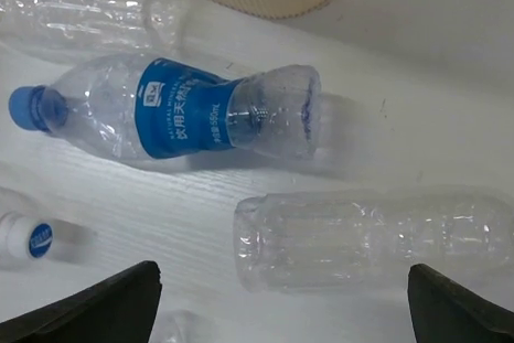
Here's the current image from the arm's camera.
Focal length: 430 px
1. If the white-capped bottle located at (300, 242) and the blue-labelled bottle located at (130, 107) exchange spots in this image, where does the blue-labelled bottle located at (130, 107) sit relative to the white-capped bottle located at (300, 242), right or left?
right
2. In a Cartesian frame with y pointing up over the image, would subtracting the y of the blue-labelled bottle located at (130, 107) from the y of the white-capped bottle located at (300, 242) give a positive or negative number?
negative
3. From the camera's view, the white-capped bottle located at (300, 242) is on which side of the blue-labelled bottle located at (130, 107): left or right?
right
